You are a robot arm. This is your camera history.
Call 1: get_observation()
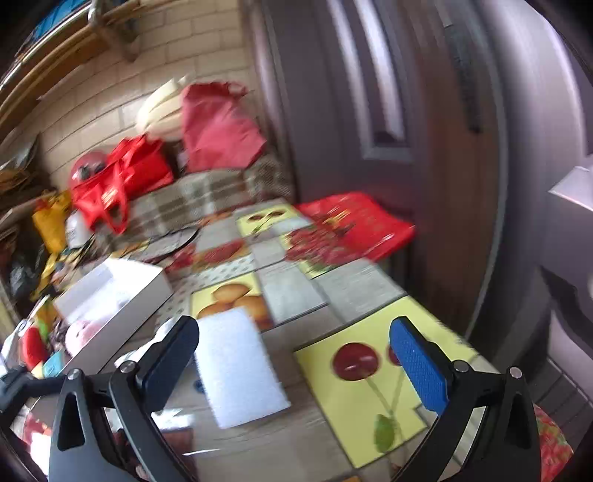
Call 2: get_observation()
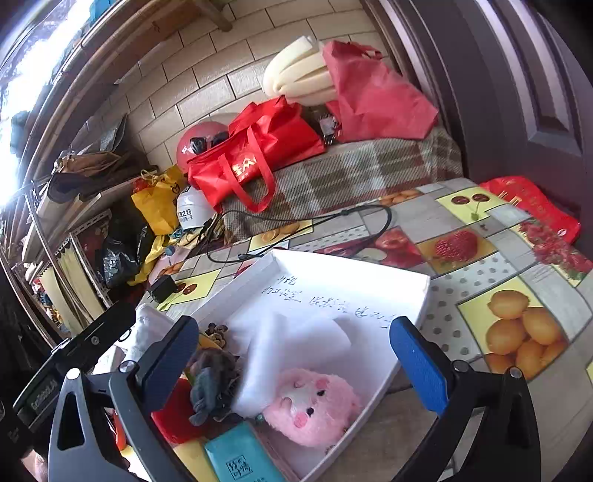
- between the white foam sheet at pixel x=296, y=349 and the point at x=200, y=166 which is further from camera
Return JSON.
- {"estimate": "point at x=200, y=166"}
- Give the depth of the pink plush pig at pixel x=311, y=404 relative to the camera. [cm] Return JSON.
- {"estimate_cm": 12.9}
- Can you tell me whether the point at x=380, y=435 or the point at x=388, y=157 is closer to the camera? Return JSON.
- {"estimate": "point at x=380, y=435"}
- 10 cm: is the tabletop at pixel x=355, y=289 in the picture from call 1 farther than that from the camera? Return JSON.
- {"estimate": true}
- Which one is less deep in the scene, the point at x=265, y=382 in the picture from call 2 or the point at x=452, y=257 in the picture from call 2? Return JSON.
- {"estimate": "point at x=265, y=382 in the picture from call 2"}
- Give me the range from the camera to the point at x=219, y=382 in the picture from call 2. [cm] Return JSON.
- {"estimate_cm": 15.7}
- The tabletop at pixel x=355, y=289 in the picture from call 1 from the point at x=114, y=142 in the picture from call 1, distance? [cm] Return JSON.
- {"estimate_cm": 116.8}
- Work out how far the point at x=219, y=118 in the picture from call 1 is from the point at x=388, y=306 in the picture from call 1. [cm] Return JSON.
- {"estimate_cm": 68.3}
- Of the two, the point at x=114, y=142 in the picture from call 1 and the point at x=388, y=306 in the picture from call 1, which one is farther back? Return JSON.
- {"estimate": "point at x=114, y=142 in the picture from call 1"}
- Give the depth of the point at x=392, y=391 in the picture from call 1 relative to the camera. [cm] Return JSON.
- {"estimate_cm": 12.8}
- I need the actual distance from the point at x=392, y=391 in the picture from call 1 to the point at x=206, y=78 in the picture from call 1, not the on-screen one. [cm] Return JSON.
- {"estimate_cm": 119.0}
